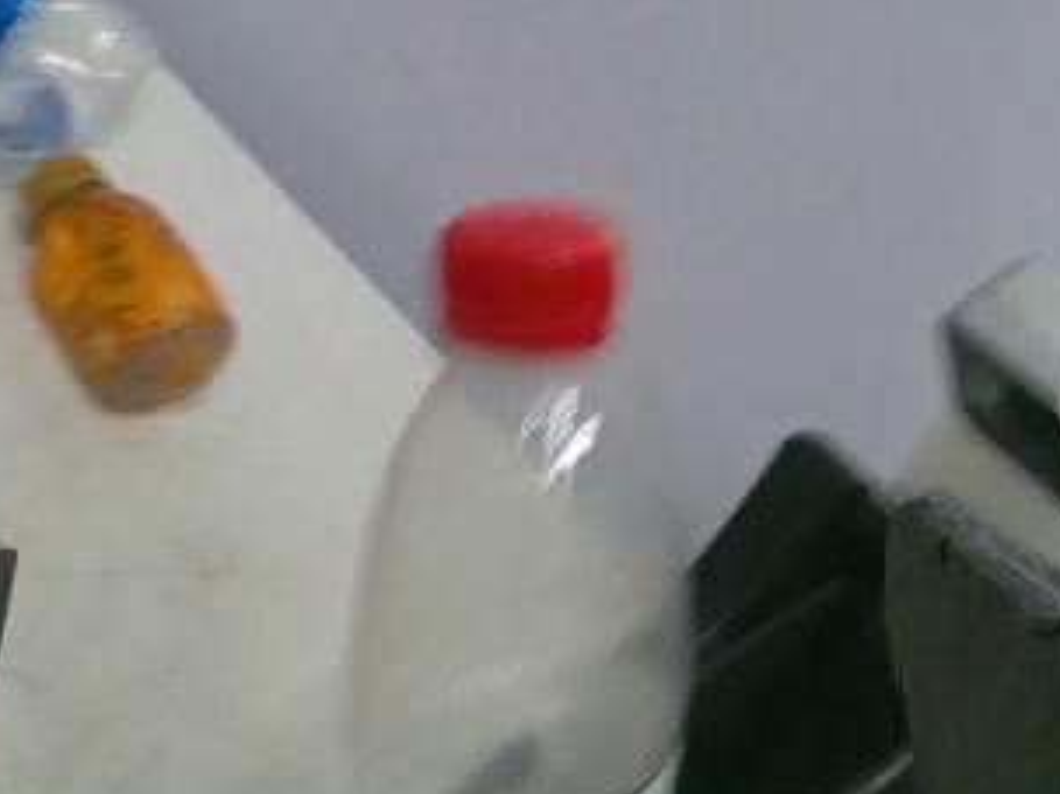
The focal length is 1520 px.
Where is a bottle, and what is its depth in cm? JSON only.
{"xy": [519, 641], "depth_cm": 26.7}
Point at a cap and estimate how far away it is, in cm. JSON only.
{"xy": [530, 257], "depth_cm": 25.3}
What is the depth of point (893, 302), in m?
0.809
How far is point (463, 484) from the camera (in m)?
0.266
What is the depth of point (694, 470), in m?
0.880
